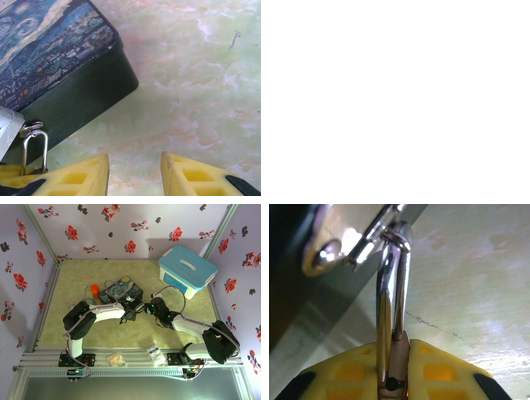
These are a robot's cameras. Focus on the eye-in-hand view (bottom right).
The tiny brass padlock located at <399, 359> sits 19 mm from the gripper's fingertips.
